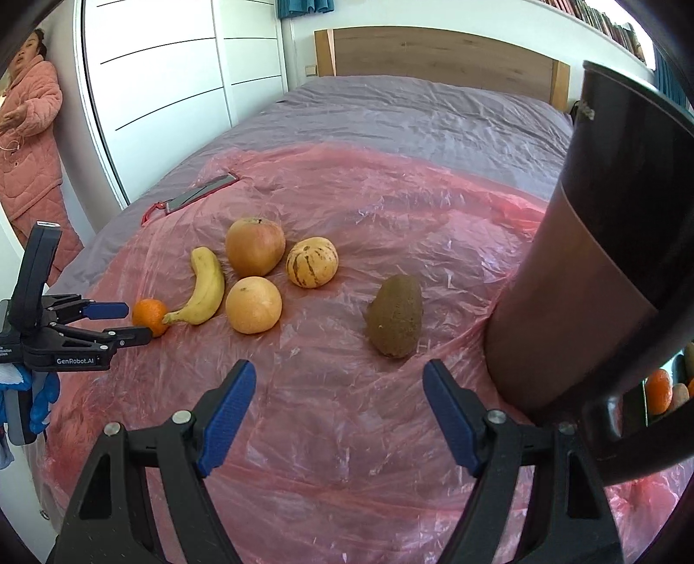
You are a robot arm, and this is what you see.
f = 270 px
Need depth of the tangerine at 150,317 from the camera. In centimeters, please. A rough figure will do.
roughly 22 centimeters
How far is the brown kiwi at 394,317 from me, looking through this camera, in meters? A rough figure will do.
roughly 0.20 meters
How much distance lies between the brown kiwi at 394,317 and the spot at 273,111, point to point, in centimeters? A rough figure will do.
roughly 107 centimeters
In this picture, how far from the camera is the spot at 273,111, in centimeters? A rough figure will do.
roughly 89 centimeters
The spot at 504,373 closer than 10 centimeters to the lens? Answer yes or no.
no
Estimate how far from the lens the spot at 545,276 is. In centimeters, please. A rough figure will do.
roughly 12 centimeters
